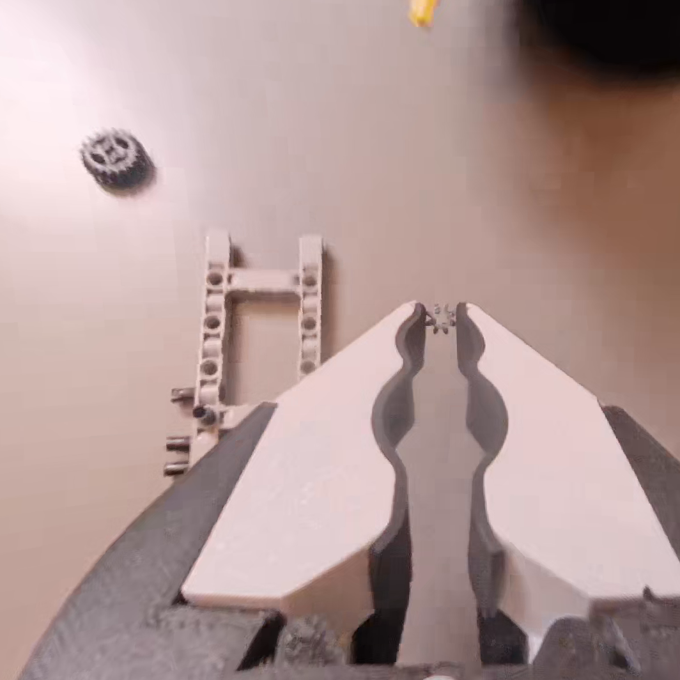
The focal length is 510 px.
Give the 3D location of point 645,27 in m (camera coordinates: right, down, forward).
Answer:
(0.144, -0.147, 0.222)

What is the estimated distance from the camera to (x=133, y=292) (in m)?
0.202

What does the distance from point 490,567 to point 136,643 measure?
0.044 meters

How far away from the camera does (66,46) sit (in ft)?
0.765

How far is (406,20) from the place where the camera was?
9.52 inches

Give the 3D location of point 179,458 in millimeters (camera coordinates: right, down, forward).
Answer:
(-50, 40, 183)

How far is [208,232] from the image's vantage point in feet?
0.662

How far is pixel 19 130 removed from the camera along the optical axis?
222 mm

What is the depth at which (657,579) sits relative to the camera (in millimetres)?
58

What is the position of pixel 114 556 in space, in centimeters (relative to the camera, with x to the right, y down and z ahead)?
(-2.8, 2.9, 7.5)

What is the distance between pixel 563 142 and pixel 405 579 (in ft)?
0.646

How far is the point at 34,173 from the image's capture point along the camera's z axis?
216 mm

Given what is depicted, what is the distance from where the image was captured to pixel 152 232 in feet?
0.688

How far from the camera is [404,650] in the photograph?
6.43 inches
